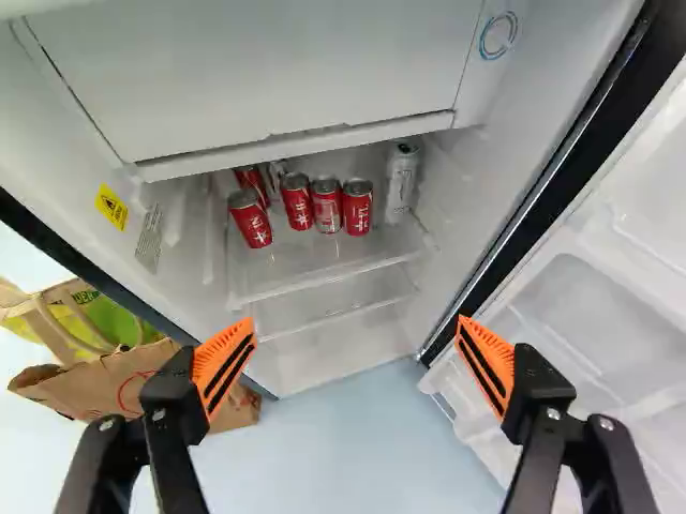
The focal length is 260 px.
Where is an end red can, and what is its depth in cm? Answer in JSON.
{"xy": [294, 182], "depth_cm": 46.4}
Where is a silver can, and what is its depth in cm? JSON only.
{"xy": [403, 160], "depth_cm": 42.7}
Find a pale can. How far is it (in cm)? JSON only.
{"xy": [325, 187], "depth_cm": 45.5}
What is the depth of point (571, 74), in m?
0.21
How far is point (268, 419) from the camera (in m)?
0.64
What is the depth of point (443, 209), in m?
0.45
